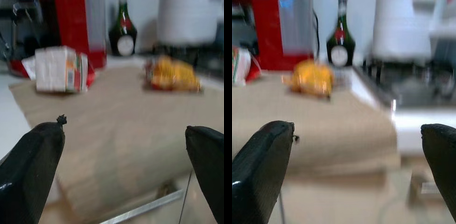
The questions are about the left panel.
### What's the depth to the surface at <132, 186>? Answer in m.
Estimated at 0.215 metres.

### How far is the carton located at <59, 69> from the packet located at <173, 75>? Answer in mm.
Best guess: 193 millimetres.

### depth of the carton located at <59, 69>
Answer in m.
Around 0.319 metres.

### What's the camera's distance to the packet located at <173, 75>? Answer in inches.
Approximately 12.8 inches.

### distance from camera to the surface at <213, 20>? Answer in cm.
56.6 centimetres, roughly.

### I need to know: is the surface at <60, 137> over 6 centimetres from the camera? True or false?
True

